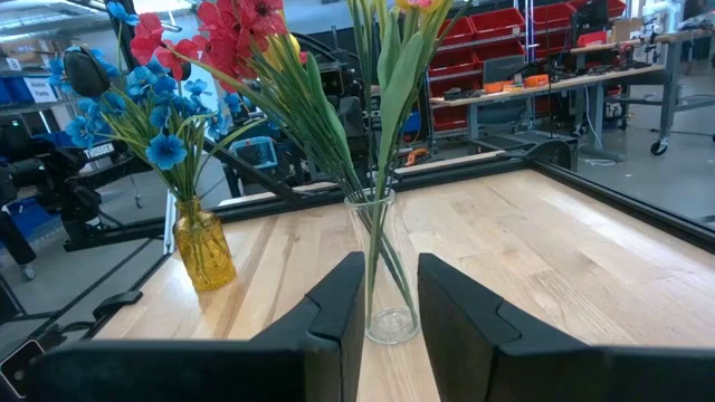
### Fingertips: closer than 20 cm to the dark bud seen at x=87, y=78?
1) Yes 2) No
2)

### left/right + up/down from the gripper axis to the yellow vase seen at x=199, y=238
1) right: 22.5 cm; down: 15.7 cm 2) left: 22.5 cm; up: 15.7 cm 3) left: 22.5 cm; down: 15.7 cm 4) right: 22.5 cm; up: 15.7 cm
3)

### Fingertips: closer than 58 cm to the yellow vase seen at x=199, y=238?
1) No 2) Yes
2)

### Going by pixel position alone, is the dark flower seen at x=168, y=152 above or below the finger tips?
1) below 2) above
2)

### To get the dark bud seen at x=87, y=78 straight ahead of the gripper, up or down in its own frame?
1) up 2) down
1)

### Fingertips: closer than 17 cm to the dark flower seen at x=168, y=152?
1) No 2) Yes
1)

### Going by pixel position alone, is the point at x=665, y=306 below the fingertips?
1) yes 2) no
1)

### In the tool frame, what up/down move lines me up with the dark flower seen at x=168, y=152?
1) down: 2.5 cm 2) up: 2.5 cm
1)

